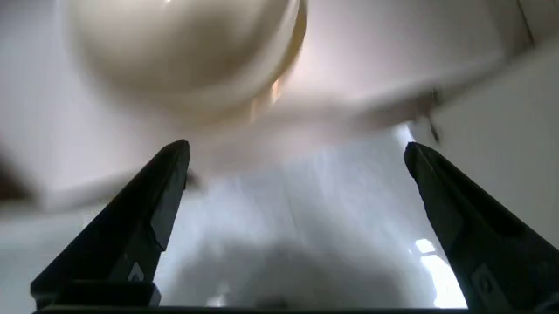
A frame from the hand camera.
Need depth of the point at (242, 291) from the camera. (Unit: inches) approx. 26.0 in
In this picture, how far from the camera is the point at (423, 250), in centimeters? approx. 56.9 cm
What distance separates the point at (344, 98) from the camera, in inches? approx. 9.0 in
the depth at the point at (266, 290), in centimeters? approx. 64.7 cm
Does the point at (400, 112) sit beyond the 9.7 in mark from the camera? yes
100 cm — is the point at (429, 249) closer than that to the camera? yes
